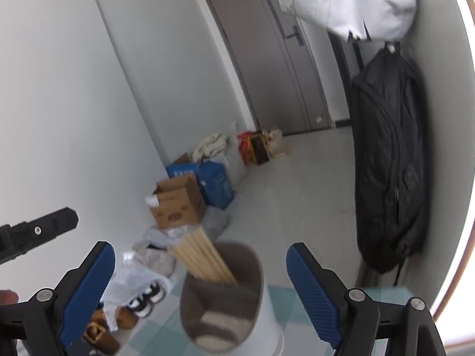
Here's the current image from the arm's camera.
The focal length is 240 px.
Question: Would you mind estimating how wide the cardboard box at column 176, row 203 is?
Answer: 29.4 cm

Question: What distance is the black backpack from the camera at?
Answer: 29.2 cm

